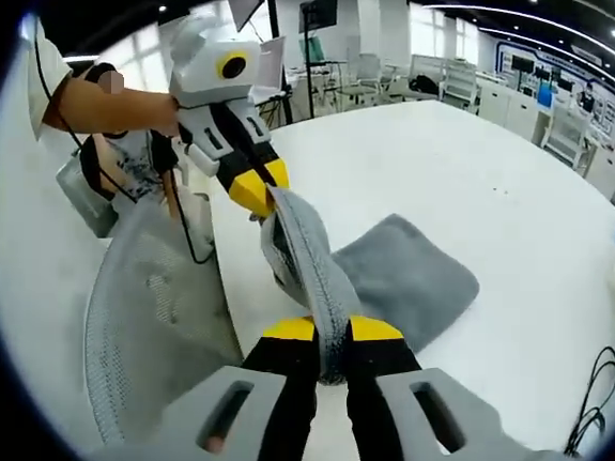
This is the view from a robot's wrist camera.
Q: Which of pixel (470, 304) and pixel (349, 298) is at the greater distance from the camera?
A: Pixel (470, 304) is farther.
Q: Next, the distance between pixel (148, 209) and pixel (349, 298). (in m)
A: It's about 0.332 m.
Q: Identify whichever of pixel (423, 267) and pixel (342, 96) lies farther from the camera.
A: Looks like pixel (342, 96).
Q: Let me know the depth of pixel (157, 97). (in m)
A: Maybe 0.171 m.
